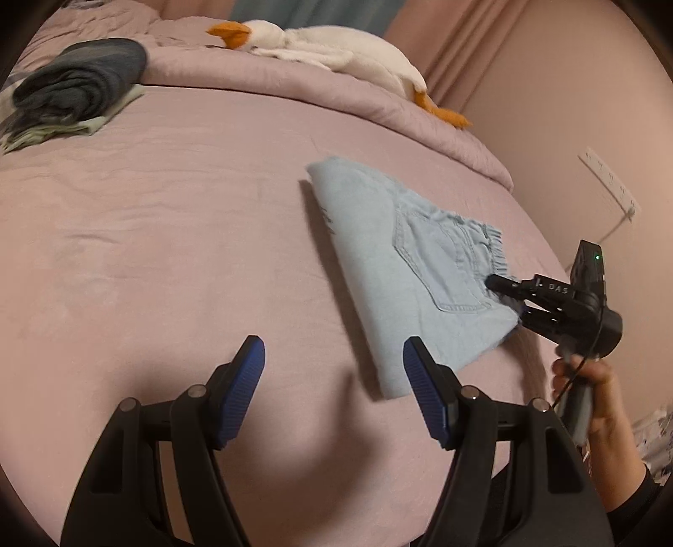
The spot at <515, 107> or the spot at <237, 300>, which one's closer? The spot at <237, 300>
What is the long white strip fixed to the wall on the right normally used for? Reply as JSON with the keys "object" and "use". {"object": "power strip", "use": "plugging in electrical devices"}
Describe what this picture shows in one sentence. A hand-held black gripper holds the edge of a folded light blue denim garment on a pink bed, with a white plush goose and some folded dark fabric further back.
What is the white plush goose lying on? The rolled pink duvet
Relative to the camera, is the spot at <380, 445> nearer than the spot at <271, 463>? Nope
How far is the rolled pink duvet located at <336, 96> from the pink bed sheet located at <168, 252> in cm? 49.6cm
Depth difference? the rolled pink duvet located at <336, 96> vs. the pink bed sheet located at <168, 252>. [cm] 31.2cm
